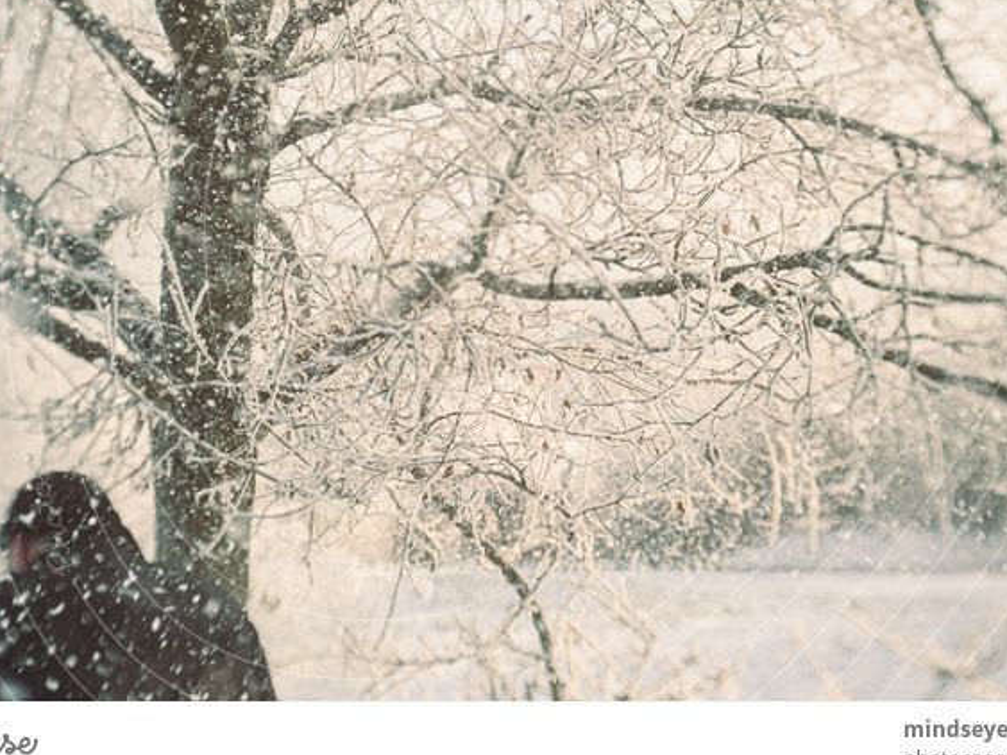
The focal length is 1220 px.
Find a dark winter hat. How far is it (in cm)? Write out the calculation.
Location: (65, 514)
Opposite edges: (9, 505), (126, 526)
Apparent size = √((126 − 9)² + (526 − 505)²) = 119 px
Real size ≈ 20.2 cm
Depth = focal length × real size / apparent size = 1220 × 20.2 / 119 = 207.1 cm
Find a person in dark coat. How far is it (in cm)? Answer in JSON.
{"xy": [90, 614], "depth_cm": 208.8}
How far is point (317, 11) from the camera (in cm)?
205.5
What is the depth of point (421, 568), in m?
2.109
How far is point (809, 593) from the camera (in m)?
2.126
